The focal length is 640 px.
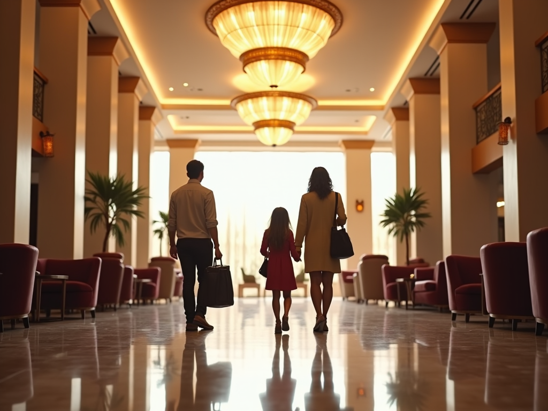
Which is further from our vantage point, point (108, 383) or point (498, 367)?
point (498, 367)

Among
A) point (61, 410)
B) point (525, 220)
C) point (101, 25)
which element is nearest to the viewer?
point (61, 410)

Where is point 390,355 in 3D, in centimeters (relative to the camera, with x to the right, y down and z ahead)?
(72, 92, 391)

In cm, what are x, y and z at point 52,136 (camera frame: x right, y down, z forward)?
(-319, -100, 912)

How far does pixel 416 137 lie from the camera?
13414mm

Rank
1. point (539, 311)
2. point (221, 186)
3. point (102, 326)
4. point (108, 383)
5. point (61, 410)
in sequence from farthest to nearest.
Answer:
point (221, 186) > point (102, 326) > point (539, 311) > point (108, 383) > point (61, 410)

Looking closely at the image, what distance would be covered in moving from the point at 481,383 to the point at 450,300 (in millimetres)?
5216

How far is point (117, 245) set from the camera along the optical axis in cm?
1322

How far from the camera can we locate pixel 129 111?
13492 millimetres

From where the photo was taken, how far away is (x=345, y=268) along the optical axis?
19.6m

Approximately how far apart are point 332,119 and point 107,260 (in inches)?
398

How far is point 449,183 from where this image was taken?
1101 centimetres

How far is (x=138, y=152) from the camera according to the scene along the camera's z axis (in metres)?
15.6

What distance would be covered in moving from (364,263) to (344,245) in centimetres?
807

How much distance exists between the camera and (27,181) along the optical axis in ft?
24.4

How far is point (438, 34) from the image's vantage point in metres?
11.0

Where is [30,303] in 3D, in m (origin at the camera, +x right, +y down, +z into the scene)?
(-2.39, 0.96, 6.24)

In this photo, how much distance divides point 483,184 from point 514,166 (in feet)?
9.32

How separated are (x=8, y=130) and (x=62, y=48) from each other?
2693 mm

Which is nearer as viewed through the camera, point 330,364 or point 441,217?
point 330,364

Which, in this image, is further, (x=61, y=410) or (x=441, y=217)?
(x=441, y=217)

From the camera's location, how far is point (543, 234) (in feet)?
17.3

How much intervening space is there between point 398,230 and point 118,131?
6.32 meters
